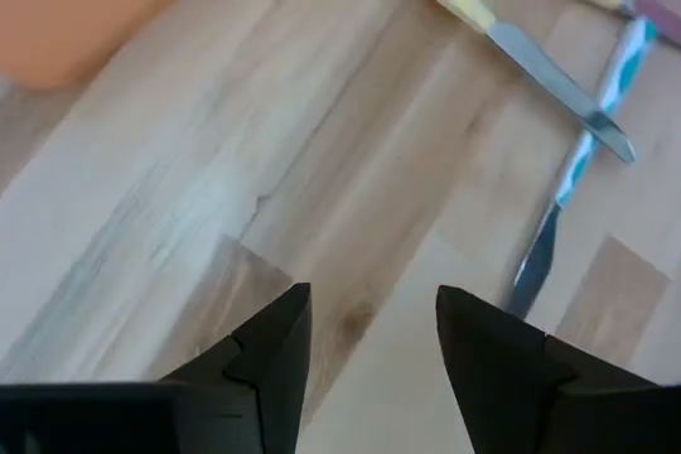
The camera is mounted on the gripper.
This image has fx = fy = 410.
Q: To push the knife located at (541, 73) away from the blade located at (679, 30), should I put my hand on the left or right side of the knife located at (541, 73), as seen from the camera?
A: right
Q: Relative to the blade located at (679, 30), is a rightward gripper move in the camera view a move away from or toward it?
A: toward
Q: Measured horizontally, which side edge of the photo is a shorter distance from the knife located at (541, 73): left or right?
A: right
